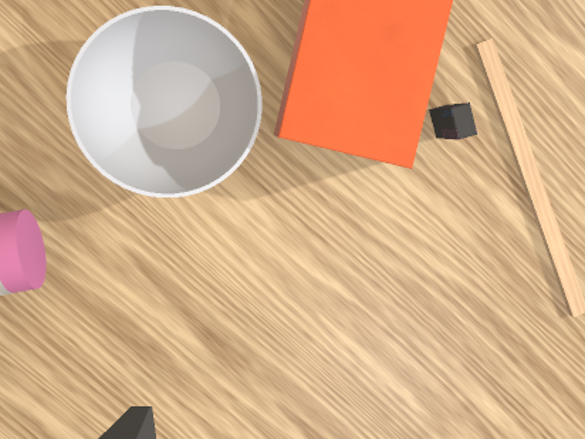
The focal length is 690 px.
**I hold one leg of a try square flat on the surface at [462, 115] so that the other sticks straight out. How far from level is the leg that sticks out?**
89°

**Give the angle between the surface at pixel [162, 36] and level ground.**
60°

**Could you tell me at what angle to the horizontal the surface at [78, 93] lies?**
80°

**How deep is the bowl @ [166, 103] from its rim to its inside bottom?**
58 mm

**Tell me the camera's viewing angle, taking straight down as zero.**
9°

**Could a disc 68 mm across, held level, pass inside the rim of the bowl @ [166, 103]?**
yes

